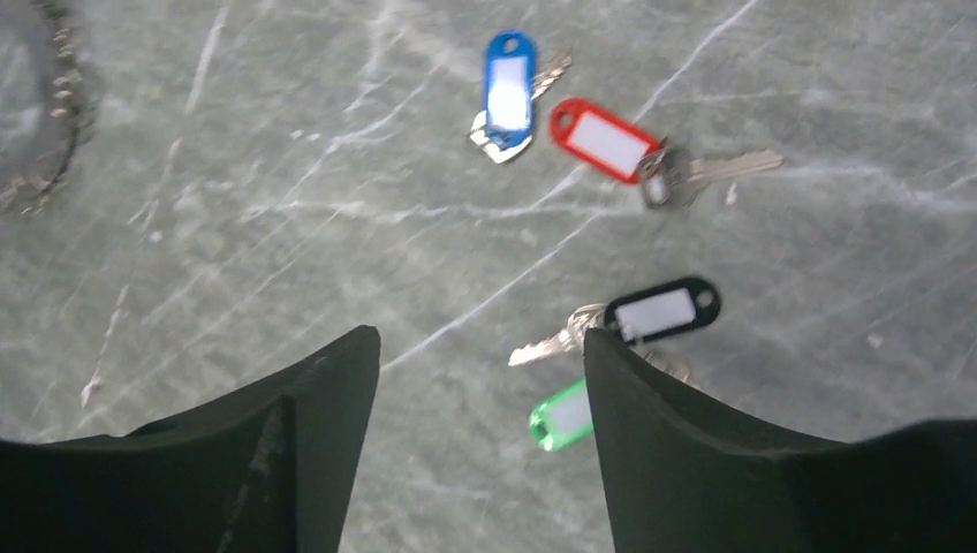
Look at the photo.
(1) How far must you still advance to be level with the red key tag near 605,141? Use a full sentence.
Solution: The approach-axis offset between the TCP and the red key tag near 605,141 is 9.3 centimetres.
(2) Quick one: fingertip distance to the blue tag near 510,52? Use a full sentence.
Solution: The Euclidean distance from the gripper fingertips to the blue tag near 510,52 is 12.9 centimetres.
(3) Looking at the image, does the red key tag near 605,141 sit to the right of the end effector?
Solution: yes
